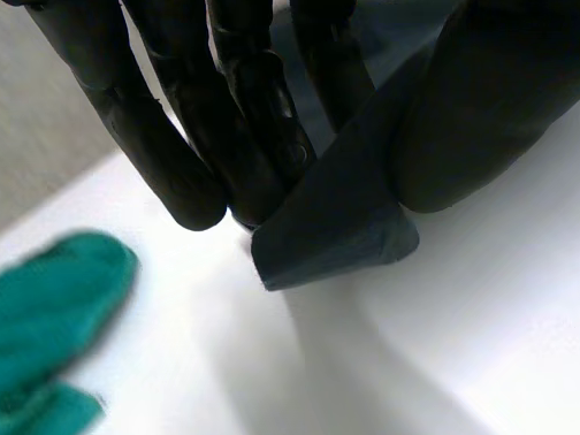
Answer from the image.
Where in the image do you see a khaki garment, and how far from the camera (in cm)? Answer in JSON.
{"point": null, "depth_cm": null}
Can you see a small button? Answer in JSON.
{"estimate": false}
